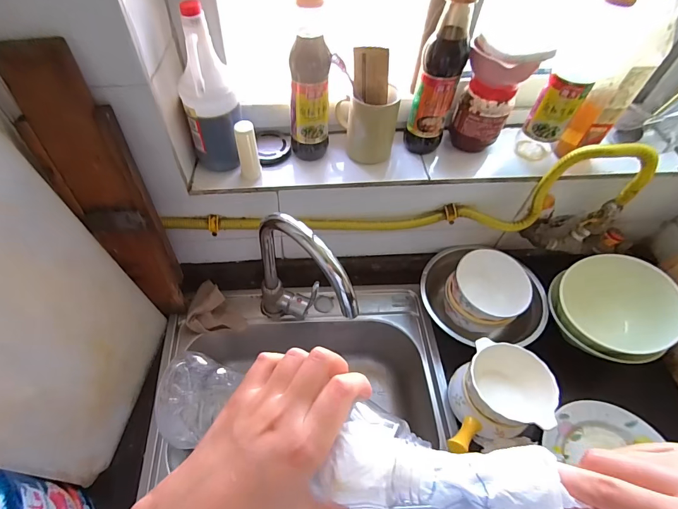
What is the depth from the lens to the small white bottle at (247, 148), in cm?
58.7
